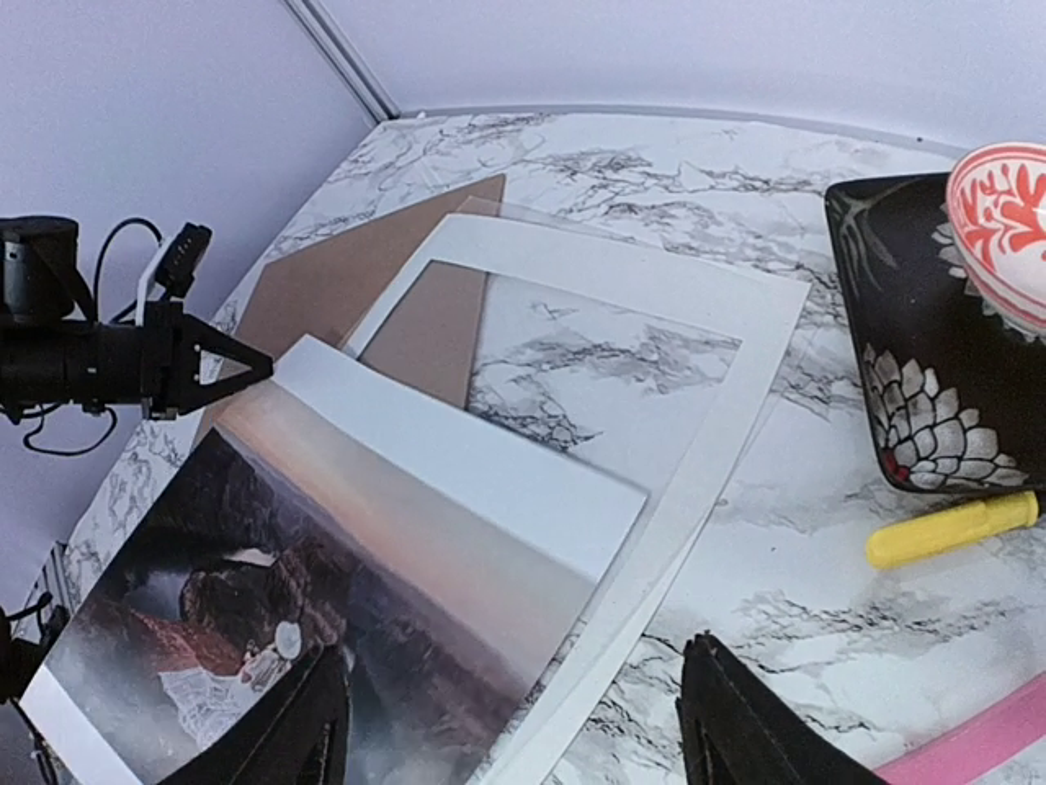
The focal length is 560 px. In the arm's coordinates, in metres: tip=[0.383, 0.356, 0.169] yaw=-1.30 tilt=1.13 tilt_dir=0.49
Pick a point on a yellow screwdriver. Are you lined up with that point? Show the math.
Yellow screwdriver: pixel (920, 538)
Spot straight below the gripper: (669, 704)
Error right in the picture ≈ 0.118 m
Error up in the picture ≈ 0.043 m
Picture right, in the arm's axes = (cos(yaw), sin(yaw)) = (cos(-1.30), sin(-1.30)) = (0.267, -0.964)
Picture up, in the arm's axes = (-sin(yaw), cos(yaw)) = (0.964, 0.267)
Move = error right × picture right + error up × picture up = 0.118 × (0.267, -0.964) + 0.043 × (0.964, 0.267) = (0.073, -0.102) m
New position = tip + move = (0.383, 0.356) + (0.073, -0.102) = (0.456, 0.254) m
Distance to move = √(0.073² + (-0.102)²) = 0.125 m
Lined up (within 0.02 m)? 0.125 ≥ 0.02, so no
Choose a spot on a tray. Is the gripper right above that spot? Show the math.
Tray: pixel (953, 380)
Spot straight below the gripper: (669, 704)
Error right in the picture ≈ 0.163 m
Error up in the picture ≈ 0.112 m
Picture right, in the arm's axes = (cos(yaw), sin(yaw)) = (cos(-1.30), sin(-1.30)) = (0.267, -0.964)
Picture up, in the arm's axes = (-sin(yaw), cos(yaw)) = (0.964, 0.267)
Move = error right × picture right + error up × picture up = 0.163 × (0.267, -0.964) + 0.112 × (0.964, 0.267) = (0.151, -0.127) m
New position = tip + move = (0.383, 0.356) + (0.151, -0.127) = (0.534, 0.229) m
Distance to move = √(0.151² + (-0.127)²) = 0.197 m
Lined up (within 0.02 m)? 0.197 ≥ 0.02, so no
